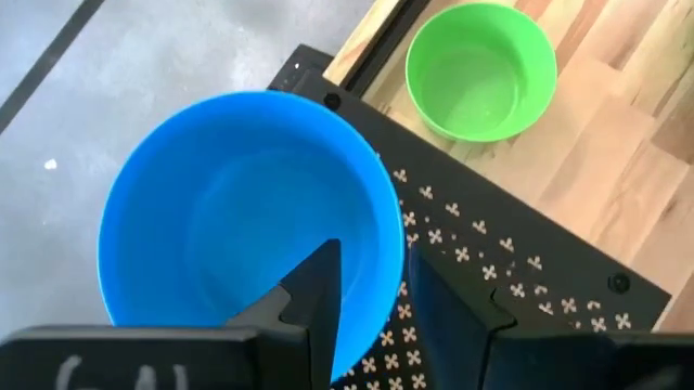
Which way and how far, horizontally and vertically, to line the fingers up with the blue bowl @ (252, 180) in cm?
left: 5.6 centimeters / up: 0.7 centimeters
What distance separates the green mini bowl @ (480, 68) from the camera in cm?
32.3 centimeters
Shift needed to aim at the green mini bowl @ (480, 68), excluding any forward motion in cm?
right: 11.0 centimeters / up: 5.8 centimeters
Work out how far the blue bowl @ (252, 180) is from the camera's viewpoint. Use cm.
16.5 centimeters
